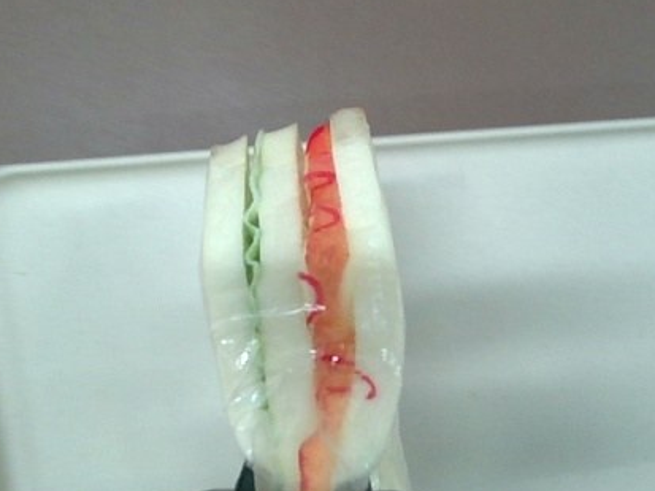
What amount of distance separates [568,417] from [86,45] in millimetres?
288

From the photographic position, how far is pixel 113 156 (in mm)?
288

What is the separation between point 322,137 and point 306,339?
0.064 metres

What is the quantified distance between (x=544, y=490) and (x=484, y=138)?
0.583 feet

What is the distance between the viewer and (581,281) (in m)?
0.292

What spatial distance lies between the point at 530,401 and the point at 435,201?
4.31 inches

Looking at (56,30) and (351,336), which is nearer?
(351,336)

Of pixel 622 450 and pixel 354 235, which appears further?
pixel 622 450

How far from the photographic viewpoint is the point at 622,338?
0.295 m

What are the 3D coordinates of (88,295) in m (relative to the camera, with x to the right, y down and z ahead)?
(-0.110, 0.023, 0.289)

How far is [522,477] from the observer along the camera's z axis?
298 mm

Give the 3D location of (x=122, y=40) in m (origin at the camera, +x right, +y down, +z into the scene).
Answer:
(-0.092, -0.092, 0.284)

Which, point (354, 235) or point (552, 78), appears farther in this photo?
point (552, 78)

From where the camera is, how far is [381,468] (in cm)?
14.1

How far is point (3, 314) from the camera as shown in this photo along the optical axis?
28.8 centimetres

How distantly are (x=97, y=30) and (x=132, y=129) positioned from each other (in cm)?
4.6

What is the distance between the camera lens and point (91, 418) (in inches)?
11.54

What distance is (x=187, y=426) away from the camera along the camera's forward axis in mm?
294

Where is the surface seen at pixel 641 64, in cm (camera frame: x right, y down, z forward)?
(15.0, -8.7, 28.8)

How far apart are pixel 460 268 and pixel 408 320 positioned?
1.39 inches

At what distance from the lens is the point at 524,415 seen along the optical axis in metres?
0.296
